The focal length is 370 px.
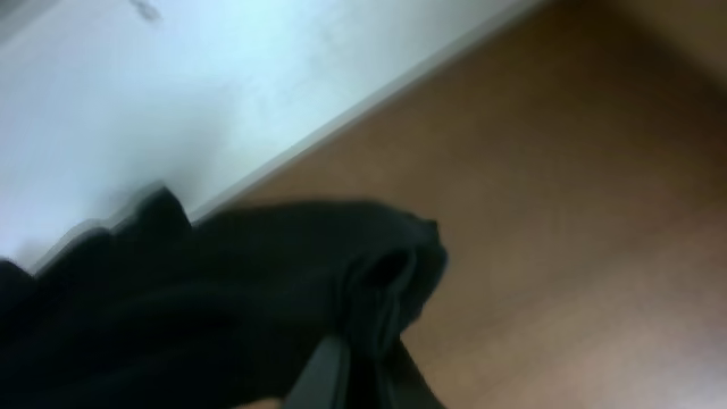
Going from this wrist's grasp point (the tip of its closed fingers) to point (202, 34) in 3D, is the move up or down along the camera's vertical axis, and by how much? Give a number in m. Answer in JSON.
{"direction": "up", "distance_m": 0.239}

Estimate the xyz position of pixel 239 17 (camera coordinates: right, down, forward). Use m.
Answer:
(-0.148, -0.227, 0.447)

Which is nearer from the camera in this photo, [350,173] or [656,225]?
[656,225]

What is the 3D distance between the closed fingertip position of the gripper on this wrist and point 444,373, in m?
0.44

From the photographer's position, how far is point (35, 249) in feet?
1.96

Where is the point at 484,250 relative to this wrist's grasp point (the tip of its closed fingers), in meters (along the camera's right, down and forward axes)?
(0.174, 0.031, 0.422)

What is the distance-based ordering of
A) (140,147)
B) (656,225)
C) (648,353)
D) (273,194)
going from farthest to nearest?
(273,194) > (140,147) > (656,225) > (648,353)

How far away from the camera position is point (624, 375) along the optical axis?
1.387 feet

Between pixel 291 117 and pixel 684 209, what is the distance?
1.863ft

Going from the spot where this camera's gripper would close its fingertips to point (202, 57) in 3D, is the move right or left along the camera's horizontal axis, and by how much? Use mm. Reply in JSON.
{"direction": "left", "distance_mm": 200}

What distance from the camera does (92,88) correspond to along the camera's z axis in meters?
0.43

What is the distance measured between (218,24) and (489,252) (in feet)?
1.50

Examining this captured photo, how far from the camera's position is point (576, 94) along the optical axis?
55.1 centimetres

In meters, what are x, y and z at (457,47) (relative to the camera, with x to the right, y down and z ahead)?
(0.168, -0.271, 0.637)

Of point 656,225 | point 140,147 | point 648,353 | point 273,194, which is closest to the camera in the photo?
point 648,353

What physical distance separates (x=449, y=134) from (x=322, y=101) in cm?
21.8

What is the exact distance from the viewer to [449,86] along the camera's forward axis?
24.50 inches

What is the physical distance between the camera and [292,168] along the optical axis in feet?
2.17

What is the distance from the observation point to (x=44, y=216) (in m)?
0.55

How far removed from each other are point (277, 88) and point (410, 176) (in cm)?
24.6

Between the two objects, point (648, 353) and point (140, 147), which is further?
point (140, 147)

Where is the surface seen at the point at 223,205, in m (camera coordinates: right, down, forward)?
(-0.254, 0.003, 0.682)

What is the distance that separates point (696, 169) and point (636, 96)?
129 mm

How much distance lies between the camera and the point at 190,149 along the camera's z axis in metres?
0.57

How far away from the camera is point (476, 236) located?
0.53 metres

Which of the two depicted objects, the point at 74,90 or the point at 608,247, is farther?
the point at 608,247

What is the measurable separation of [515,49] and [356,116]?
0.29m
